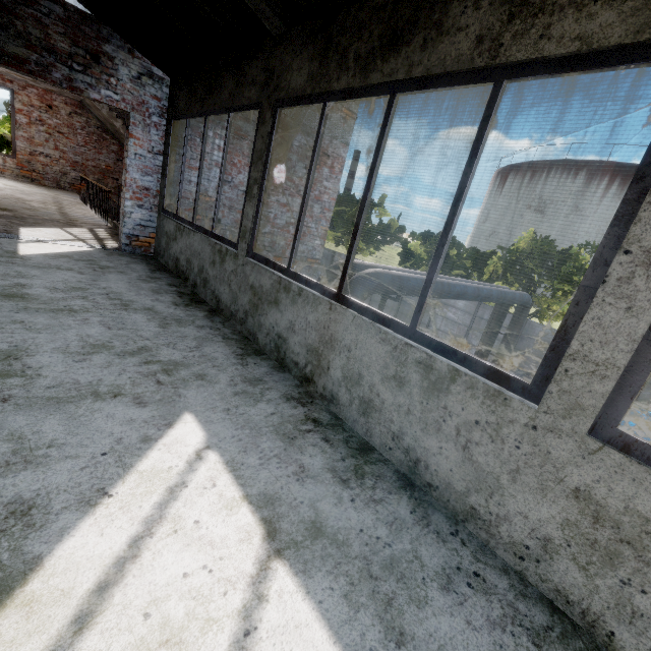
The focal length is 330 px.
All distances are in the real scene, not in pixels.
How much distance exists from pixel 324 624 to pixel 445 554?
0.72 m

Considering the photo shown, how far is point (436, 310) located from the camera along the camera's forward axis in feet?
77.0

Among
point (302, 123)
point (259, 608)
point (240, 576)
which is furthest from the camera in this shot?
point (302, 123)

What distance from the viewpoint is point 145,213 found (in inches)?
227

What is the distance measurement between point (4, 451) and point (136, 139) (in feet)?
17.8

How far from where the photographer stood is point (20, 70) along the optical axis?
4258 mm

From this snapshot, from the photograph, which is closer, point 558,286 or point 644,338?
point 644,338

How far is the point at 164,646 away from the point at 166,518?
0.47 m

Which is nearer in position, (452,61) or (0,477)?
(0,477)

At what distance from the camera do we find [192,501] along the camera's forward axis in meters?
1.54

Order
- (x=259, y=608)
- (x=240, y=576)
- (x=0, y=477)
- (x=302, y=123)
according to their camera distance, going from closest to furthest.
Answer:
(x=259, y=608) → (x=240, y=576) → (x=0, y=477) → (x=302, y=123)

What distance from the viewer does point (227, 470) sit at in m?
1.77

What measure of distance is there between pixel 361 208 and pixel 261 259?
4.51 ft

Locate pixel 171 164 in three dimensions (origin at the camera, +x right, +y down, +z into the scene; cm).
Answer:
(-271, -284, 573)

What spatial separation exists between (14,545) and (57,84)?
19.4ft

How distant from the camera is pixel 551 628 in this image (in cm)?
141

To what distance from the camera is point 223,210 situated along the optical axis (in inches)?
260

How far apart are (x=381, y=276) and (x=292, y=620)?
6.61 meters

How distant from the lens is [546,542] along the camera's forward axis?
154cm

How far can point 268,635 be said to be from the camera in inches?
44.7

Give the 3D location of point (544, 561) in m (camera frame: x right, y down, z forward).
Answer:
(1.04, 1.12, 1.55)

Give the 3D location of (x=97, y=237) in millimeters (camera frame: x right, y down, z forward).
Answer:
(-4412, -1700, 6289)

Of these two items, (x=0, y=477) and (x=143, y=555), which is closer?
(x=143, y=555)
